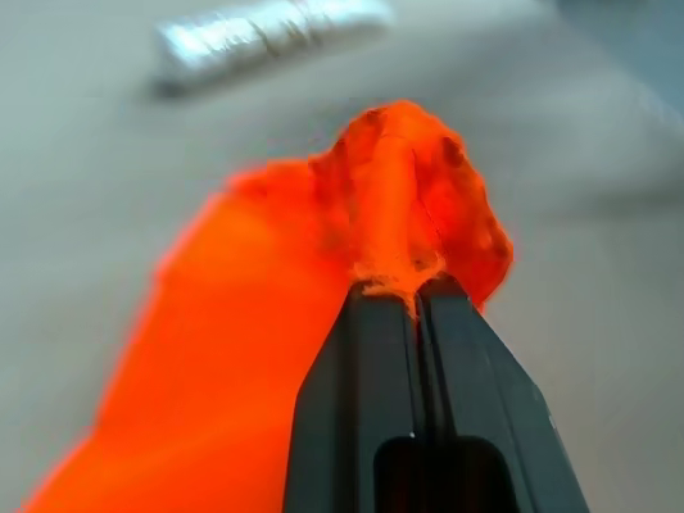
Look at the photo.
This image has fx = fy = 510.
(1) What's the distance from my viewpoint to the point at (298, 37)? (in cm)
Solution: 33.5
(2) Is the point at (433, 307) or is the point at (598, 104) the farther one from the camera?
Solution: point at (598, 104)
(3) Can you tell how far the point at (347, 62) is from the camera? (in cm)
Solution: 32.1
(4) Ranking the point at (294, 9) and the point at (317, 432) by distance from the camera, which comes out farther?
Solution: point at (294, 9)
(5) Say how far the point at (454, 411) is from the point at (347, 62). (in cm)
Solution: 29.6
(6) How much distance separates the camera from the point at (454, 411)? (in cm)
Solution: 6.2
